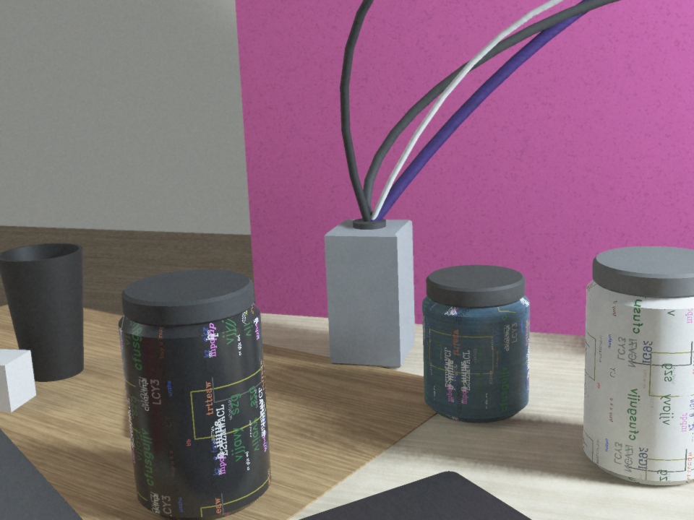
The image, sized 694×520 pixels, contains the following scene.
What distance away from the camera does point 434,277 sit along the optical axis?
2.206 ft

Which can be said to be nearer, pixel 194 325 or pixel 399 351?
pixel 194 325

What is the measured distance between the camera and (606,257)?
1.894ft

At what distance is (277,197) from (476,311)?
63.4cm

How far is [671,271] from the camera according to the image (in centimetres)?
53.6

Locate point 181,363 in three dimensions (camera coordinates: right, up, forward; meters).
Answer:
(-0.095, -0.060, 0.511)

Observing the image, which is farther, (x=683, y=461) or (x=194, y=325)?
(x=683, y=461)

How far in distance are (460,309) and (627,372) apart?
0.444 ft

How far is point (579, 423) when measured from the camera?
2.160 feet

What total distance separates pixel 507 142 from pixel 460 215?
0.112 metres

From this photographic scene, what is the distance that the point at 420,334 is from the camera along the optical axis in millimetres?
874

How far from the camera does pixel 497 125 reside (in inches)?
43.56

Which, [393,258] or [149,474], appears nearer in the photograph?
[149,474]

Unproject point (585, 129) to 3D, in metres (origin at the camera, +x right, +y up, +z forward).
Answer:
(0.288, 0.157, 1.071)

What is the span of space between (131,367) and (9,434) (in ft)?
0.694

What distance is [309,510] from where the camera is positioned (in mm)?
550

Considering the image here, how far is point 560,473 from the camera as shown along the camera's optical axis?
1.917 feet
